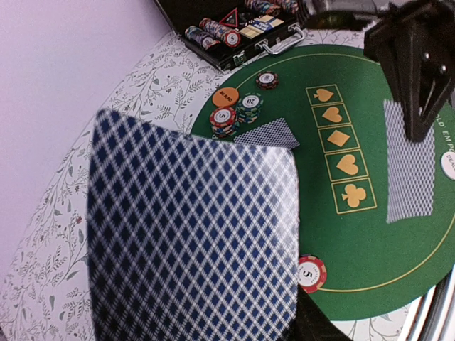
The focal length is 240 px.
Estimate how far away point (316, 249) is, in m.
0.266
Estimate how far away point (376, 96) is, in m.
0.341
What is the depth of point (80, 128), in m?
0.513
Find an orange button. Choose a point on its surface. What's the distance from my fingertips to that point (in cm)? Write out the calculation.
Where the fingertips would meet: pixel (226, 289), depth: about 9.4 cm
Orange button: pixel (226, 96), depth: about 42.1 cm
Ahead = object depth - fingertip depth = 42.1 - 9.4 = 32.7 cm
Right of the fingertips: about 0.1 cm
Down from the fingertips: about -17.9 cm
Straight-line distance = sqrt(ahead^2 + right^2 + down^2) = sqrt(32.7^2 + 0.1^2 + (-17.9)^2) = 37.3 cm
